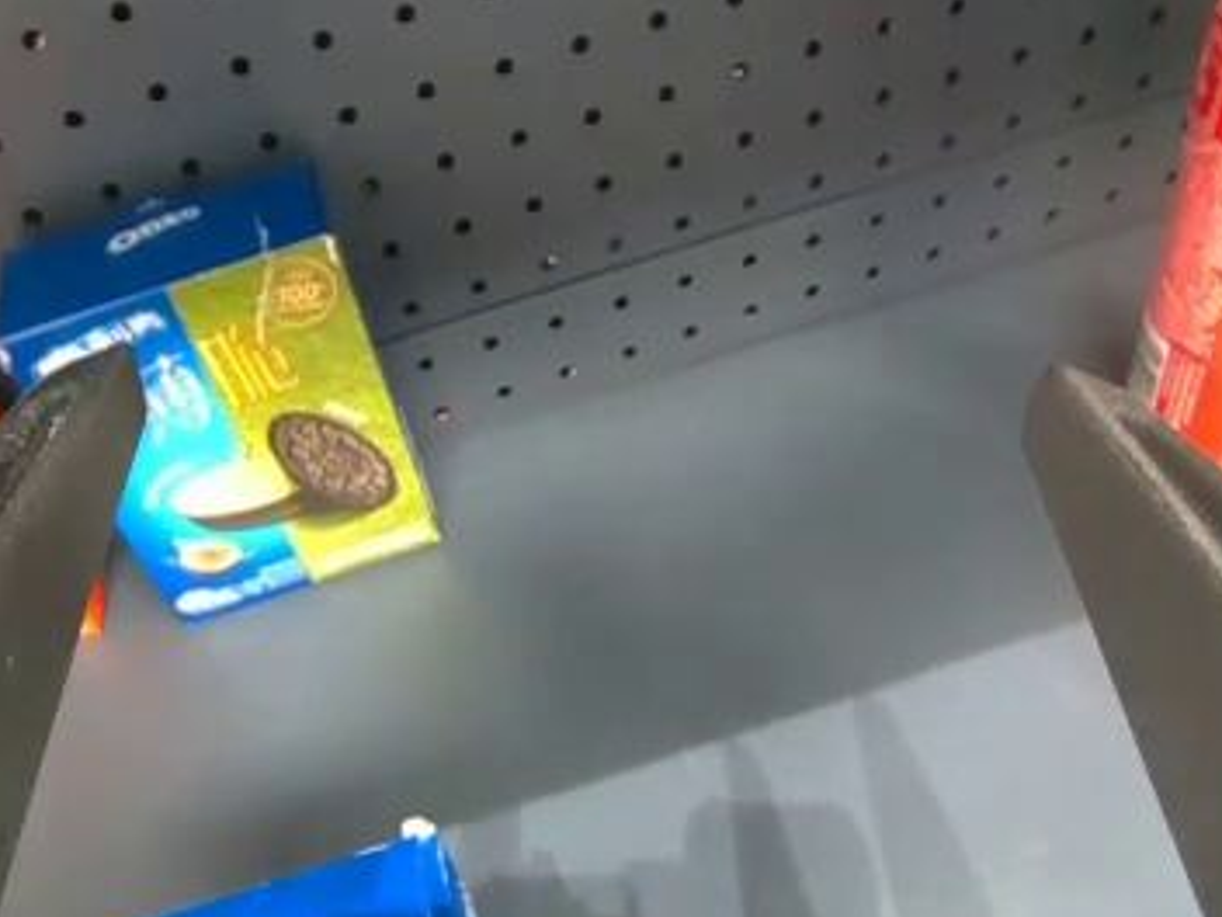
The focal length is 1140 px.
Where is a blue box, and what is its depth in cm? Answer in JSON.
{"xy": [272, 498], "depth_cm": 37.3}
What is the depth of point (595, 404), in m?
0.447
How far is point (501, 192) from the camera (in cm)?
37.7
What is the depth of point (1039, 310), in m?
0.442
